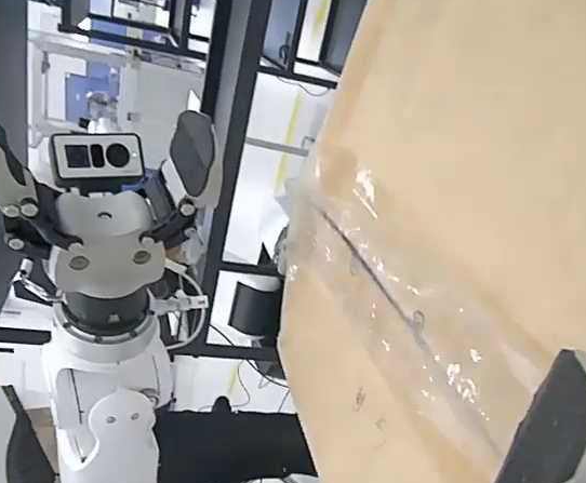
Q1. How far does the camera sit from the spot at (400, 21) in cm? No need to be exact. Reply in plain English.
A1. The estimated depth of the spot at (400, 21) from the camera is 24 cm.

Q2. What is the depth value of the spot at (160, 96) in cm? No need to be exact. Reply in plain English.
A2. The picture puts the spot at (160, 96) at a depth of 296 cm.

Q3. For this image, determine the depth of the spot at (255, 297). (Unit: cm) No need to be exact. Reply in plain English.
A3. From where the picture was taken, the spot at (255, 297) is about 148 cm away.

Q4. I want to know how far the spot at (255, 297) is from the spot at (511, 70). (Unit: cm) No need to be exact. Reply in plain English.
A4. The direct distance between the spot at (255, 297) and the spot at (511, 70) works out to 134 cm.

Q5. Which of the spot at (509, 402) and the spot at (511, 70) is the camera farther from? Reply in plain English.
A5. Comparing how far the spot at (509, 402) and the spot at (511, 70) are from the camera, the farther is the spot at (511, 70).

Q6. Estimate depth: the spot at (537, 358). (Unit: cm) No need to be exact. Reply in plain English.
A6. The camera is separated from the spot at (537, 358) by 13 cm.

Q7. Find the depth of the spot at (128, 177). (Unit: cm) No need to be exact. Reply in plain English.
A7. The spot at (128, 177) sits 40 cm from the camera.

